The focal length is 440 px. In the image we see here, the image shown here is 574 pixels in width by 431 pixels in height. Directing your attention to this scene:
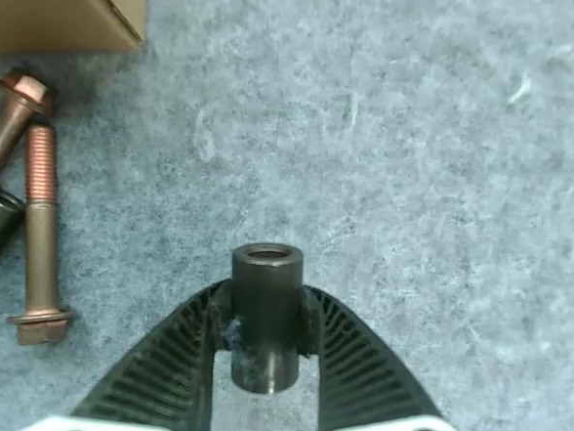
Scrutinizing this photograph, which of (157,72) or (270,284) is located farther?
(157,72)

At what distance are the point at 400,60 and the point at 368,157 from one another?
37 mm

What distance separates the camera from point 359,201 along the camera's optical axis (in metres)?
0.155

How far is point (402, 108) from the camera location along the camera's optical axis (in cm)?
15.6

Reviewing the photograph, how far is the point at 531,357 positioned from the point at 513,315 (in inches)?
0.58

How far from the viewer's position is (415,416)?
79mm

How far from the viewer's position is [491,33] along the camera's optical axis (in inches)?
6.13

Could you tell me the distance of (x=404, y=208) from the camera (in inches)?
6.05

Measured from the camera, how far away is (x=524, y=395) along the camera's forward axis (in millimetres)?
148

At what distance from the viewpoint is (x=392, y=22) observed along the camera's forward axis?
15.8 centimetres

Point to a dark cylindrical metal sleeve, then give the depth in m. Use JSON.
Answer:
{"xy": [267, 269], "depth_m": 0.109}

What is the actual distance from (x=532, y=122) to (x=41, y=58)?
17.9 centimetres

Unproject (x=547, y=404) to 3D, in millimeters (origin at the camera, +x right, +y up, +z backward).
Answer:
(87, -63, -147)

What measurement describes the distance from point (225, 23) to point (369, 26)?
2.07 inches

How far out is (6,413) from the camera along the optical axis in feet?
0.513

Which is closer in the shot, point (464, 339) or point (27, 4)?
point (27, 4)

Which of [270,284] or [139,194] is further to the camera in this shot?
[139,194]

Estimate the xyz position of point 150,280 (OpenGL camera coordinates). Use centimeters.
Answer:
(-4.8, -2.3, -15.7)
